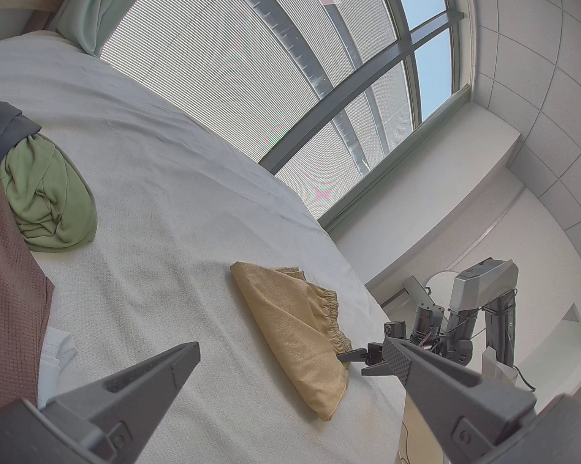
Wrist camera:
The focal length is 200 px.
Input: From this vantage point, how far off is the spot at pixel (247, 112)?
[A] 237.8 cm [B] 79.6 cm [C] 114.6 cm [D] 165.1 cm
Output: [C]
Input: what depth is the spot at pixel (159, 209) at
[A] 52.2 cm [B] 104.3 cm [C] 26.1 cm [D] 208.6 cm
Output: [C]
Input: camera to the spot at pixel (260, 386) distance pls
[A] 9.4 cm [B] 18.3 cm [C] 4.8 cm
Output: [B]
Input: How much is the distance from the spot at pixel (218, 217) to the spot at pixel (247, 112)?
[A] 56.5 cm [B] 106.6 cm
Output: [B]
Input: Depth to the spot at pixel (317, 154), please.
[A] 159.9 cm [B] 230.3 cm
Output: [A]
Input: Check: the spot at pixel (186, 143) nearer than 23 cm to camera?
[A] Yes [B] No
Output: [B]
